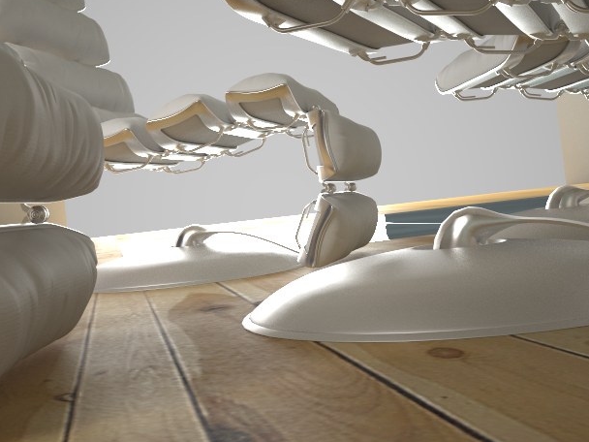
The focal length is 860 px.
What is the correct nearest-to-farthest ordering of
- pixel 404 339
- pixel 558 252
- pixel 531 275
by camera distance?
pixel 404 339 < pixel 531 275 < pixel 558 252

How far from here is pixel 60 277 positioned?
846 mm

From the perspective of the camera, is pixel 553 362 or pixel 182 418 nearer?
pixel 182 418

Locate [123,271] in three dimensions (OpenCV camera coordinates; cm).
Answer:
(-34, 10, 173)

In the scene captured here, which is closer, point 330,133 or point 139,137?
point 330,133

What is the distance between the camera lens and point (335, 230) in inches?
61.9

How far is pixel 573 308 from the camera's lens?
0.81 metres

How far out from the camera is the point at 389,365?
0.71m

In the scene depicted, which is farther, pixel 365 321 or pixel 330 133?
pixel 330 133

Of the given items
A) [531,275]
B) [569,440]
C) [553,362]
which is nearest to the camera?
[569,440]

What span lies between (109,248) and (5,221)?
321cm

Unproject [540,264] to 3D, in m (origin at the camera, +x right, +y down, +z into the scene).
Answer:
(0.25, 0.04, 0.89)

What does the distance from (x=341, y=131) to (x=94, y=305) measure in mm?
536

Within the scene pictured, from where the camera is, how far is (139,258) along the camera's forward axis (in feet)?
5.90

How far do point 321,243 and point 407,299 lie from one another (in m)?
0.72

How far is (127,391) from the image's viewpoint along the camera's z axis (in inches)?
28.2

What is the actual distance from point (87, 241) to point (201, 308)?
255 millimetres

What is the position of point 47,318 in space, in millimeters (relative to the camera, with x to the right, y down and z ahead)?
(-232, 91, 809)

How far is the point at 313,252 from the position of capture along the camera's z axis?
1.57 m

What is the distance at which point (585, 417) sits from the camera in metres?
0.51

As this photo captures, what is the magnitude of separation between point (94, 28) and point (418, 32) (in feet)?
3.92

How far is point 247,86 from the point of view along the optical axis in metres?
1.59

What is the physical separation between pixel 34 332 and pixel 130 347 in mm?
204
